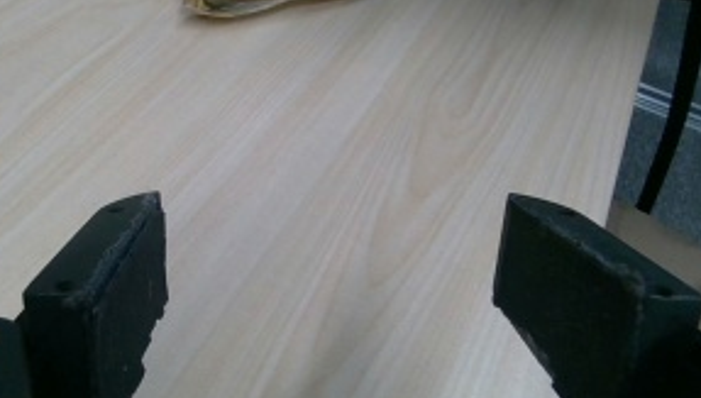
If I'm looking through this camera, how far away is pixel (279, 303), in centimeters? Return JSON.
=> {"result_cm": 17.5}
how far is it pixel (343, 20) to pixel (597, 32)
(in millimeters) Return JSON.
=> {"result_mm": 136}
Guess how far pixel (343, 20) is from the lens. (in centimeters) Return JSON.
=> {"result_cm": 27.1}
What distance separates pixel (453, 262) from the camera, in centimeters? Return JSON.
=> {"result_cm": 19.7}
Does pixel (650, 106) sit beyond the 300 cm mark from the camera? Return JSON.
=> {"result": false}
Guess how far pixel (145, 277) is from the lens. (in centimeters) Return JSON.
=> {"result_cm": 8.6}
